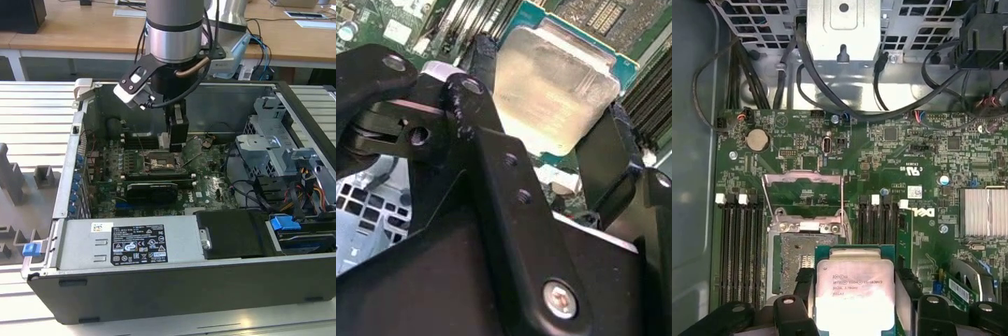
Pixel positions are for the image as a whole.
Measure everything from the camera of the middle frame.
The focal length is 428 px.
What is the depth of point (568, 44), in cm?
13.5
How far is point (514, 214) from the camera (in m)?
0.072
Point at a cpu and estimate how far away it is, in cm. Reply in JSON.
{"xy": [553, 82], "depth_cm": 14.0}
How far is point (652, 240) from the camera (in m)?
0.090
